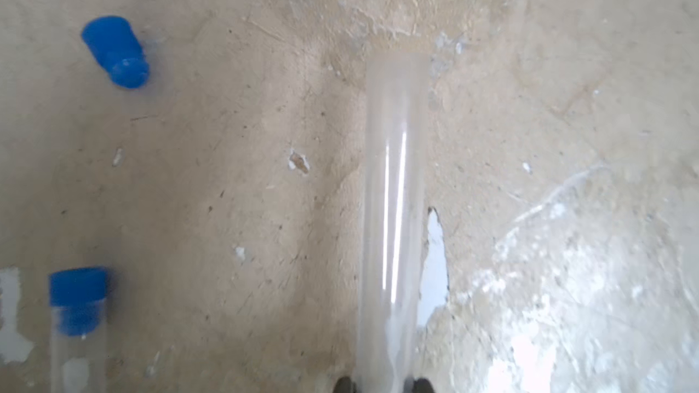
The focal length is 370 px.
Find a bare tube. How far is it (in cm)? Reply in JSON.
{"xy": [396, 77], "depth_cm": 13.9}
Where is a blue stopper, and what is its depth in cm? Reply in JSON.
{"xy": [108, 36], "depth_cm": 13.0}
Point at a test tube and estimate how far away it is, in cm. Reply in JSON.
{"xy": [75, 287], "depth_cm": 12.6}
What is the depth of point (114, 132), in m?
0.143
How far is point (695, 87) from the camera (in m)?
0.135
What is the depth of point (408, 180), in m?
0.136
